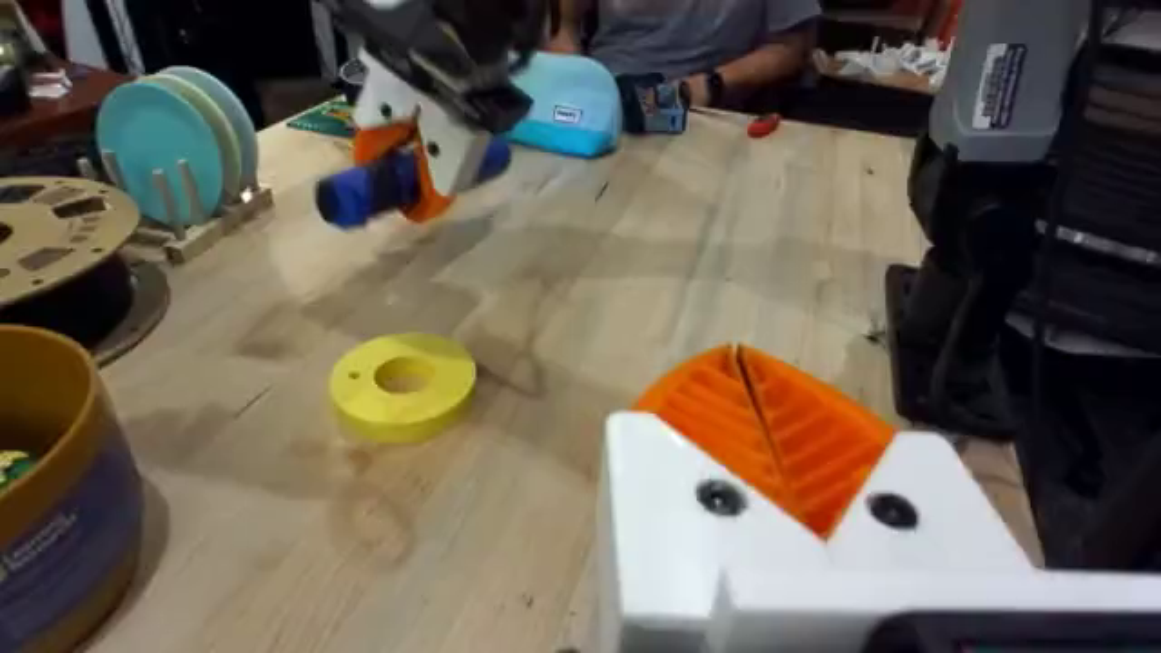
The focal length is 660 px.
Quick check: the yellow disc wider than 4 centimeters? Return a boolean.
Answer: true
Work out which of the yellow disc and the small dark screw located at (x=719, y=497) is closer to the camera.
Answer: the small dark screw
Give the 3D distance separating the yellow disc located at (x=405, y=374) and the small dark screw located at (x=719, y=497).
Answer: 34.5 centimeters
